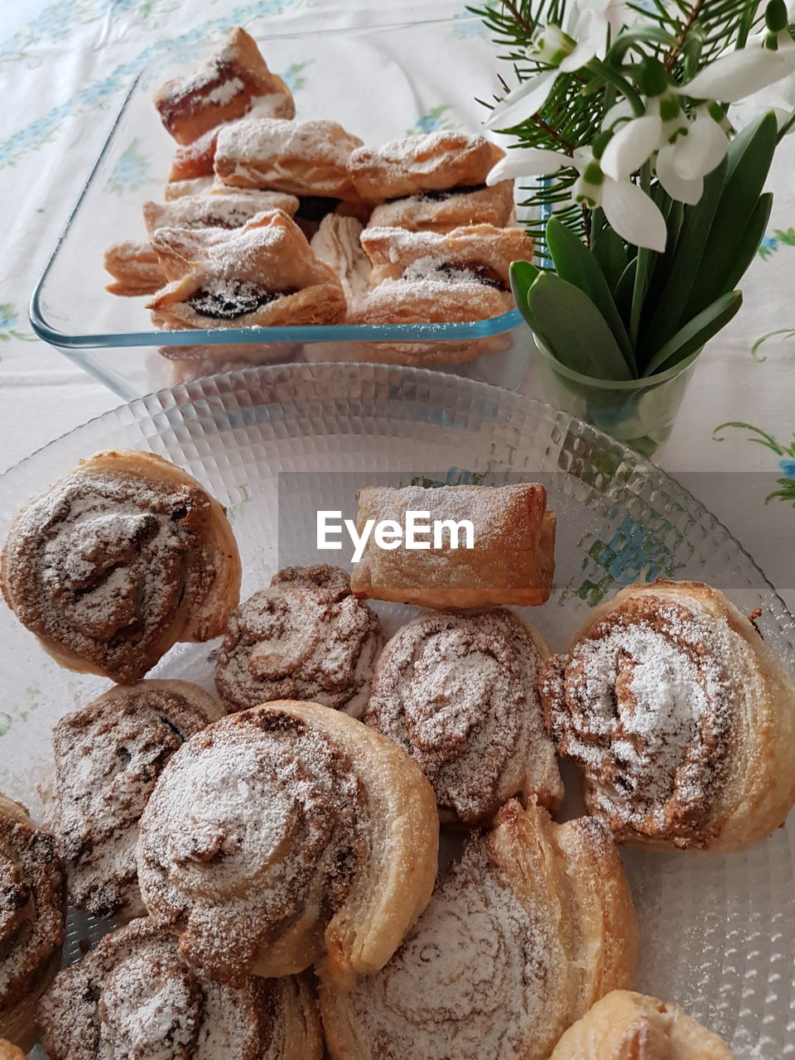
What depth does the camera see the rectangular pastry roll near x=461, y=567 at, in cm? It's about 37.5 centimeters away.
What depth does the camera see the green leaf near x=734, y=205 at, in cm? It's about 35.7 centimeters away.
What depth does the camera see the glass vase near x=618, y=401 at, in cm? It's about 39.8 centimeters away.
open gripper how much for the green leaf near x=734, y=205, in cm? Probably around 1.7 centimeters.
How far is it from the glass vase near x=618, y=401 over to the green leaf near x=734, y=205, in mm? Looks like 75 millimeters.
